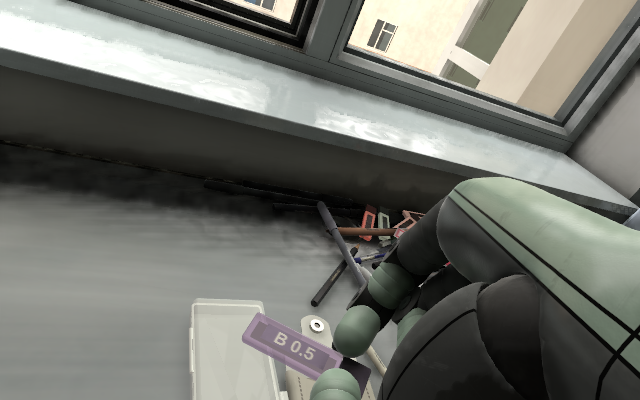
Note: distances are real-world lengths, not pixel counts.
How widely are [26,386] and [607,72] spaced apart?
972 millimetres

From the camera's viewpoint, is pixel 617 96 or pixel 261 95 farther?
pixel 617 96

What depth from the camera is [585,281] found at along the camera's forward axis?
0.239 feet

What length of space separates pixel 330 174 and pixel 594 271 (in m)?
0.474

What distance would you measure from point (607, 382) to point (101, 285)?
1.131 feet

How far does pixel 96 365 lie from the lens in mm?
272

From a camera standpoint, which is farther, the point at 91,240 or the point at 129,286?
the point at 91,240

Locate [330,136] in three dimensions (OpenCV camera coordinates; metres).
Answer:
(0.012, -0.074, 0.470)

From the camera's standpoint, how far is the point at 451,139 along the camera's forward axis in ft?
2.059

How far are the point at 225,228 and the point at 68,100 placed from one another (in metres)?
0.204

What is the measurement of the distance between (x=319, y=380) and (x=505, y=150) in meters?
0.644

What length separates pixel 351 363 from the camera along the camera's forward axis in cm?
18.3

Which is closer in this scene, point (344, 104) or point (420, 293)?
point (420, 293)

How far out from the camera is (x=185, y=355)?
301 mm

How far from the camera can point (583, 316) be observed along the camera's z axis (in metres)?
0.069

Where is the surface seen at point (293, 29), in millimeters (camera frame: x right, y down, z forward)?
(-41, -266, 626)

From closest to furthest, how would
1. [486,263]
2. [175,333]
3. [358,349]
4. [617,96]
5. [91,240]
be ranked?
[486,263], [358,349], [175,333], [91,240], [617,96]

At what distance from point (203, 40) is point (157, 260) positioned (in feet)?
1.112

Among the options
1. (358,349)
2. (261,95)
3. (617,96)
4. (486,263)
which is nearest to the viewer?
(486,263)

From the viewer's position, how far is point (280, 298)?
0.383m

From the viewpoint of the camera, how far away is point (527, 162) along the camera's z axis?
0.686 meters

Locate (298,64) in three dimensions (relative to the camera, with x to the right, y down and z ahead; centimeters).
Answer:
(-3.3, -20.6, 61.2)

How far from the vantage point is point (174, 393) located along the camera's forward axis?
0.276 meters
